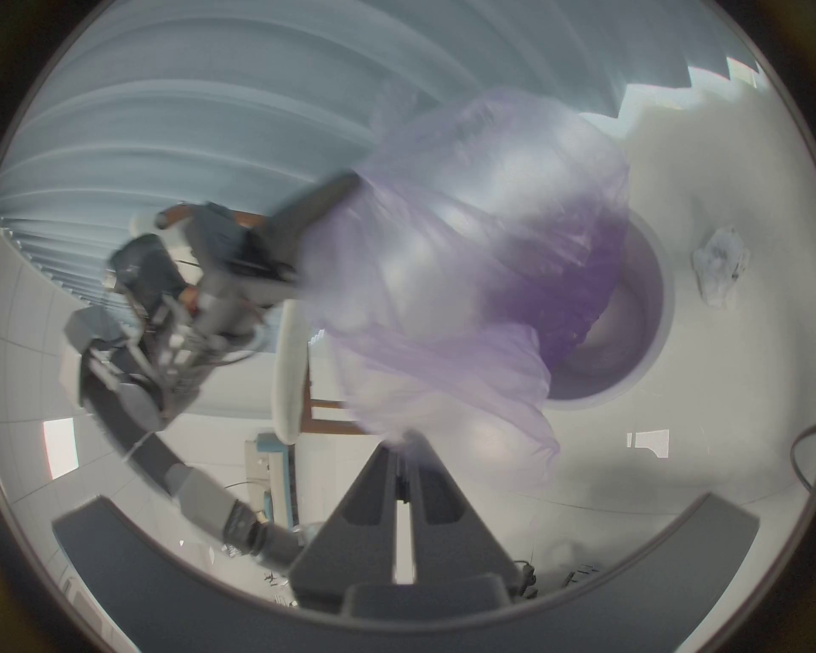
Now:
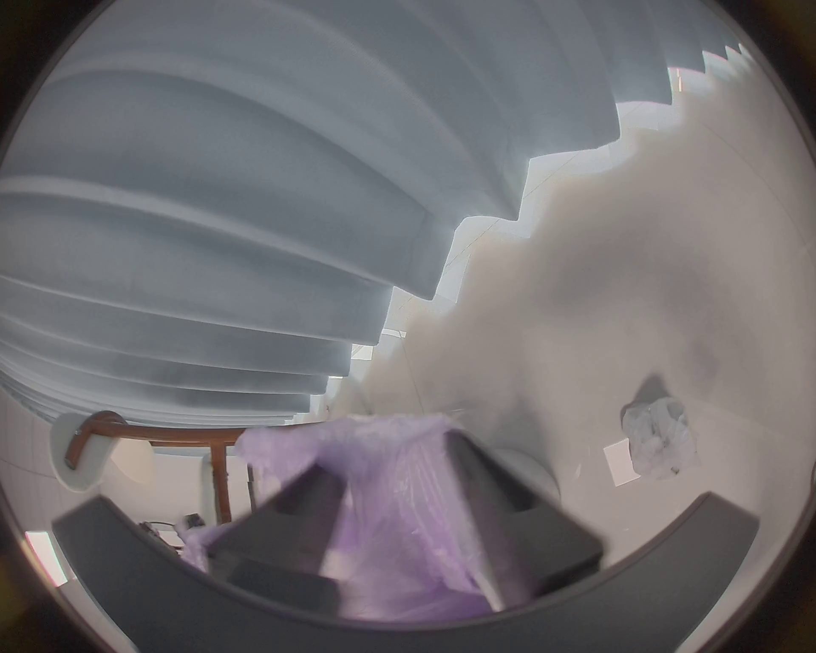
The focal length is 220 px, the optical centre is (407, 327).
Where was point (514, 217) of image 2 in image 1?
[617, 117]
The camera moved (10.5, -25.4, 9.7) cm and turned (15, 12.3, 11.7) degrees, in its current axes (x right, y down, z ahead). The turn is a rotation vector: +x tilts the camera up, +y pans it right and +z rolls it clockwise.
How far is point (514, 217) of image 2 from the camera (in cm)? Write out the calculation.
Match in image 1: (617, 117)
Lens distortion: too large to triangulate
Estimated depth ≈ 33.0 cm
